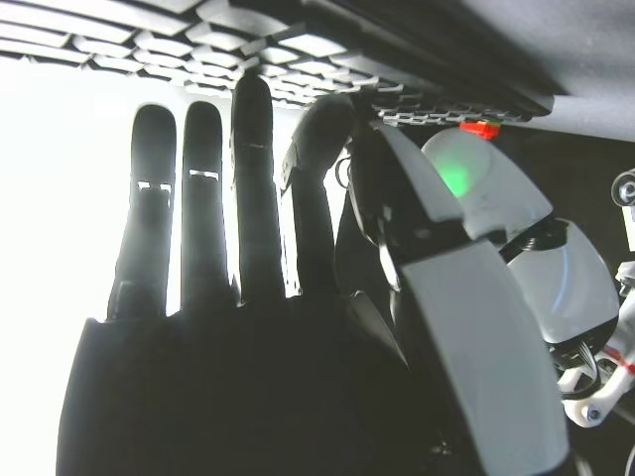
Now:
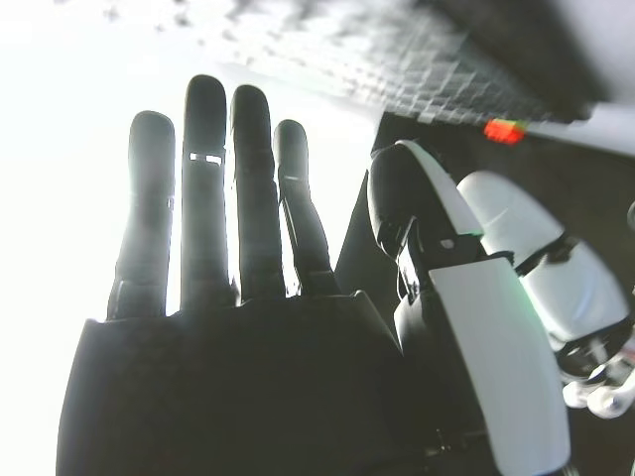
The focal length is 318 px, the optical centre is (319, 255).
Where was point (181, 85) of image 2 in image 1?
hidden
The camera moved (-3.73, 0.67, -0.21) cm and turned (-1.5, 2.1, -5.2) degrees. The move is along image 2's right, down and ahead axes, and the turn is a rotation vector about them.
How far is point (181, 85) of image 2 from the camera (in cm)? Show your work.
Same point in image 1: hidden, so can't triangulate
Depth by eye: about 34.2 cm
